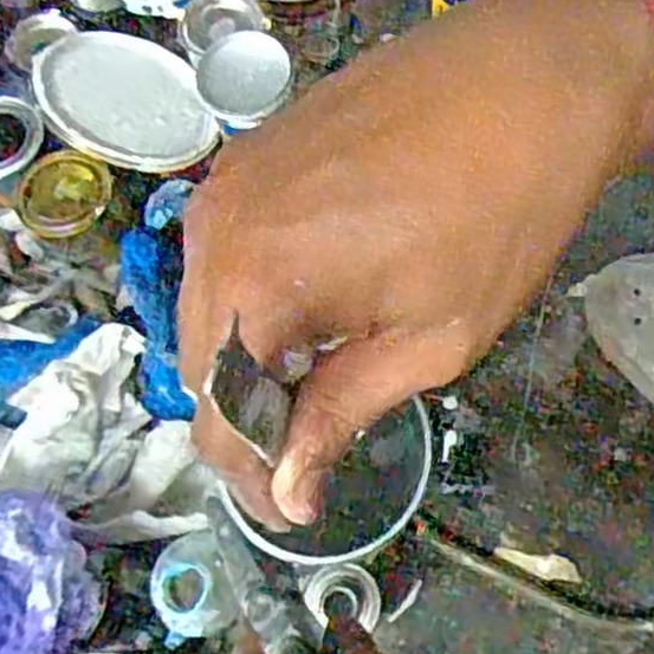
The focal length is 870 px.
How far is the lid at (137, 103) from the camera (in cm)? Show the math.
Endpoints: (32, 62), (219, 140)
Actual span ≈ 17.0 cm
Span in the image = √((219 - 32)² + (140 - 62)²) = 203 px
Distance from the camera = focal length · actual span / span in the image = 870 · 17.0 / 203 = 72.9 cm
